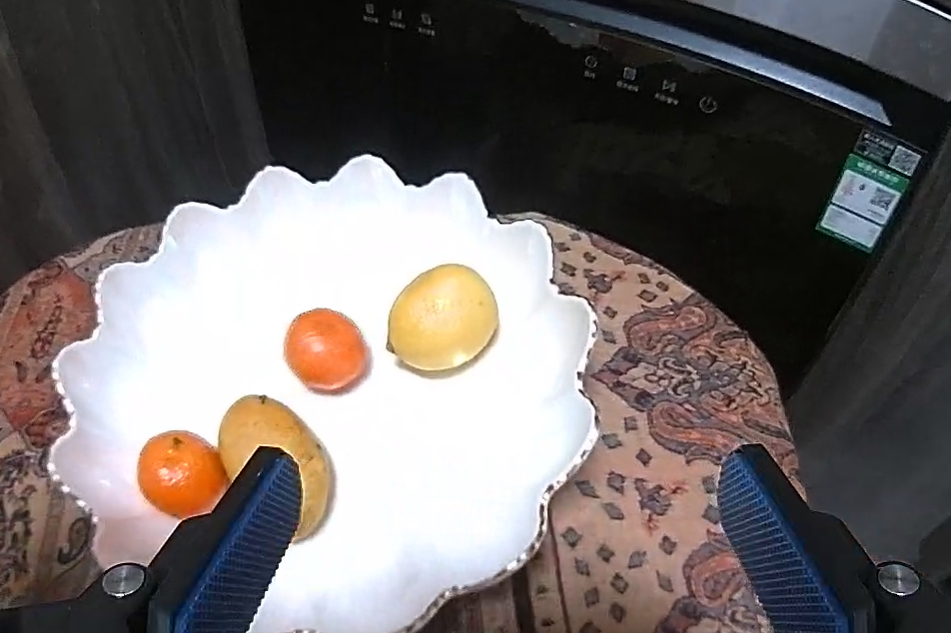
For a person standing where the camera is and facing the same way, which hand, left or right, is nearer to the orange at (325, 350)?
Left
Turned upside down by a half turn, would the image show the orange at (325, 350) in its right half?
Yes
